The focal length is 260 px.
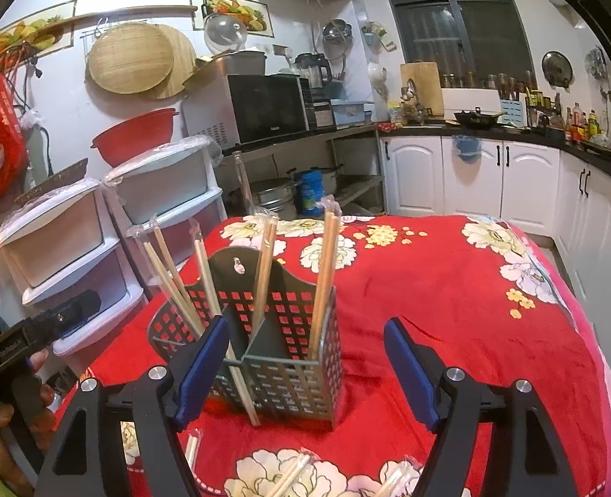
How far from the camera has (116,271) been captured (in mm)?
583

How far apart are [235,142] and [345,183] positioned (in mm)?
927

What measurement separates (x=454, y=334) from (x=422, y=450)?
5.79 inches

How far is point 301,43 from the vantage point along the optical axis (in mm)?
1402

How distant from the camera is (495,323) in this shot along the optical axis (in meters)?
0.254

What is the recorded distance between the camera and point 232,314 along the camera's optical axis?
9.90 inches

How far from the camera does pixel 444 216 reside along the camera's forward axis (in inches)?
20.52

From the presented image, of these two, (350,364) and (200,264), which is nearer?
(200,264)

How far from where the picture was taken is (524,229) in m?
1.248

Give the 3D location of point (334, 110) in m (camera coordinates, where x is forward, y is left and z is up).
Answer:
(1.244, -0.152, 0.736)

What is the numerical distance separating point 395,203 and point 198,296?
5.694ft

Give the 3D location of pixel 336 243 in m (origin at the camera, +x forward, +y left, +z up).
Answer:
(0.189, -0.023, 0.004)

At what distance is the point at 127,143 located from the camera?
558 mm

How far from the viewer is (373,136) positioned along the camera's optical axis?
1.595 m

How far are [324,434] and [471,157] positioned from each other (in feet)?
5.392

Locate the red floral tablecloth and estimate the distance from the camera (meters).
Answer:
[456,298], 0.315 meters

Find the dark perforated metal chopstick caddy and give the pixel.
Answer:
(262,340)

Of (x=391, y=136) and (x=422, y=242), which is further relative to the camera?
(x=391, y=136)

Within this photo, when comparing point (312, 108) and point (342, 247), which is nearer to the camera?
point (342, 247)
